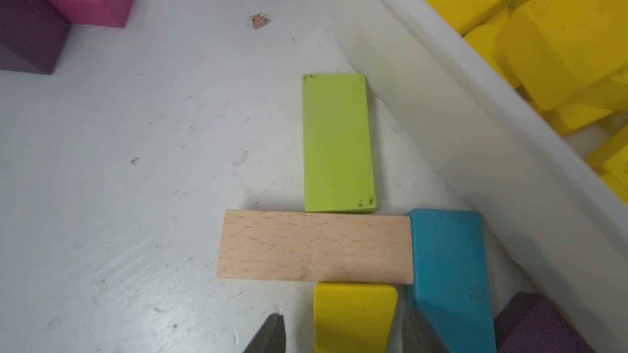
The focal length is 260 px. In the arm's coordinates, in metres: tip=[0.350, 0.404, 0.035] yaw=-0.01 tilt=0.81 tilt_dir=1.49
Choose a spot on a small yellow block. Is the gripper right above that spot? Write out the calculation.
Small yellow block: pixel (355, 322)
Going straight down, the gripper lands at: (338, 326)
Offset right in the picture ≈ 0.006 m
Offset up in the picture ≈ 0.002 m
Picture right, in the arm's axes = (cos(yaw), sin(yaw)) = (cos(-0.01), sin(-0.01)) = (1.000, -0.010)
Picture up, in the arm's axes = (-sin(yaw), cos(yaw)) = (0.010, 1.000)
Move = offset right × picture right + offset up × picture up = 0.006 × (1.000, -0.010) + 0.002 × (0.010, 1.000) = (0.006, 0.002) m
Target = tip + move = (0.350, 0.404) + (0.006, 0.002) = (0.356, 0.406) m
Length of the move = √(0.006² + 0.002²) = 0.006 m
Lined up (within 0.02 m)? 0.006 < 0.02, so yes
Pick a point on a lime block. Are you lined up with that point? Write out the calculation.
Lime block: pixel (338, 144)
Going straight down, the gripper lands at: (338, 326)
Offset right in the picture ≈ 0.001 m
Offset up in the picture ≈ 0.065 m
Picture right, in the arm's axes = (cos(yaw), sin(yaw)) = (cos(-0.01), sin(-0.01)) = (1.000, -0.010)
Picture up, in the arm's axes = (-sin(yaw), cos(yaw)) = (0.010, 1.000)
Move = offset right × picture right + offset up × picture up = 0.001 × (1.000, -0.010) + 0.065 × (0.010, 1.000) = (0.002, 0.065) m
Target = tip + move = (0.350, 0.404) + (0.002, 0.065) = (0.352, 0.469) m
Length of the move = √(0.002² + 0.065²) = 0.065 m
Lined up (within 0.02 m)? 0.065 ≥ 0.02, so no
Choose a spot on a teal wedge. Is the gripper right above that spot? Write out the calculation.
Teal wedge: pixel (450, 267)
Going straight down, the gripper lands at: (338, 326)
Offset right in the picture ≈ 0.040 m
Offset up in the picture ≈ 0.019 m
Picture right, in the arm's axes = (cos(yaw), sin(yaw)) = (cos(-0.01), sin(-0.01)) = (1.000, -0.010)
Picture up, in the arm's axes = (-sin(yaw), cos(yaw)) = (0.010, 1.000)
Move = offset right × picture right + offset up × picture up = 0.040 × (1.000, -0.010) + 0.019 × (0.010, 1.000) = (0.040, 0.019) m
Target = tip + move = (0.350, 0.404) + (0.040, 0.019) = (0.390, 0.423) m
Length of the move = √(0.040² + 0.019²) = 0.044 m
Lined up (within 0.02 m)? 0.044 ≥ 0.02, so no
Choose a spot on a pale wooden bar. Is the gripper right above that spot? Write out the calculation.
Pale wooden bar: pixel (313, 246)
Going straight down, the gripper lands at: (338, 326)
Offset right in the picture ≈ -0.009 m
Offset up in the picture ≈ 0.026 m
Picture right, in the arm's axes = (cos(yaw), sin(yaw)) = (cos(-0.01), sin(-0.01)) = (1.000, -0.010)
Picture up, in the arm's axes = (-sin(yaw), cos(yaw)) = (0.010, 1.000)
Move = offset right × picture right + offset up × picture up = -0.009 × (1.000, -0.010) + 0.026 × (0.010, 1.000) = (-0.009, 0.026) m
Target = tip + move = (0.350, 0.404) + (-0.009, 0.026) = (0.341, 0.430) m
Length of the move = √((-0.009)² + 0.026²) = 0.028 m
Lined up (within 0.02 m)? 0.028 ≥ 0.02, so no
